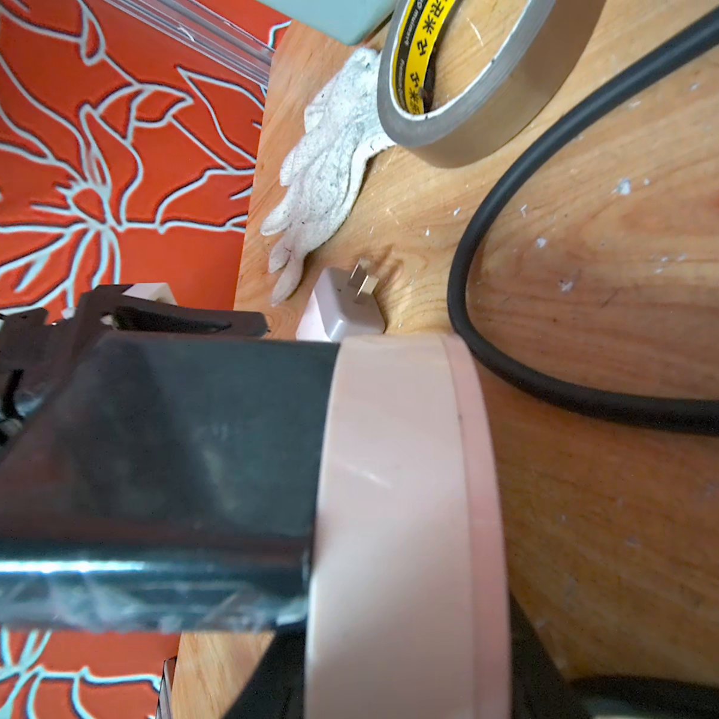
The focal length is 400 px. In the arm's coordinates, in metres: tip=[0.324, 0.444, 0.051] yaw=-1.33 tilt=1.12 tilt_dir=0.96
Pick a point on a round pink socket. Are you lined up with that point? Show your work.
Round pink socket: pixel (400, 466)
Going straight down, the gripper lands at: (406, 580)
Error right in the image ≈ 0.022 m
Error up in the image ≈ 0.023 m
Image right, in the arm's axes = (cos(yaw), sin(yaw)) = (cos(-1.33), sin(-1.33)) = (0.238, -0.971)
Image up, in the arm's axes = (-sin(yaw), cos(yaw)) = (0.971, 0.238)
Move = error right × image right + error up × image up = 0.022 × (0.238, -0.971) + 0.023 × (0.971, 0.238) = (0.028, -0.016) m
Goal = tip + move = (0.324, 0.444) + (0.028, -0.016) = (0.352, 0.428) m
Distance to move = √(0.028² + (-0.016)²) = 0.032 m
Lined up (within 0.02 m)? 0.032 ≥ 0.02, so no
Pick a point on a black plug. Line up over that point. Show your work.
Black plug: pixel (140, 473)
Going straight down, the gripper lands at: (406, 580)
Error right in the image ≈ -0.008 m
Error up in the image ≈ 0.023 m
Image right, in the arm's axes = (cos(yaw), sin(yaw)) = (cos(-1.33), sin(-1.33)) = (0.238, -0.971)
Image up, in the arm's axes = (-sin(yaw), cos(yaw)) = (0.971, 0.238)
Move = error right × image right + error up × image up = -0.008 × (0.238, -0.971) + 0.023 × (0.971, 0.238) = (0.020, 0.013) m
Goal = tip + move = (0.324, 0.444) + (0.020, 0.013) = (0.344, 0.457) m
Distance to move = √(0.020² + 0.013²) = 0.024 m
Already lined up (within 0.02 m)? 0.024 ≥ 0.02, so no
